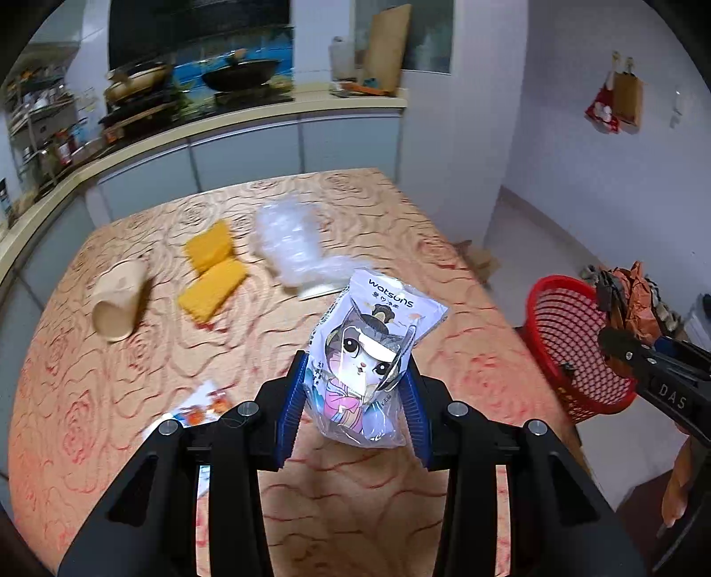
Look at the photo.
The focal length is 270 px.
**Question:** Tell me the distance from the viewpoint to the wipes packet located at (369, 355). Tell me briefly.
**Answer:** 10.8 centimeters from the camera.

**Question:** Tell me which of the spot at pixel (334, 138) and the spot at pixel (148, 295) is more distant from the lens. Tell me briefly.
**Answer:** The spot at pixel (334, 138) is further away.

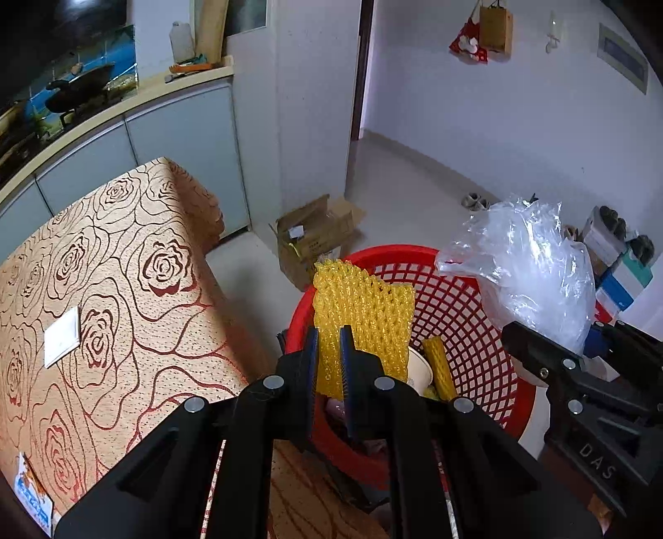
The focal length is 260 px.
**Question:** Tell me the distance from the viewpoint to the open cardboard box located at (315, 236). Tell me briefly.
**Answer:** 85.5 centimeters from the camera.

**Question:** Tell me which of the spot at pixel (222, 319) and the spot at pixel (260, 78) is more distant from the lens. Tell me briefly.
**Answer:** The spot at pixel (260, 78) is further away.

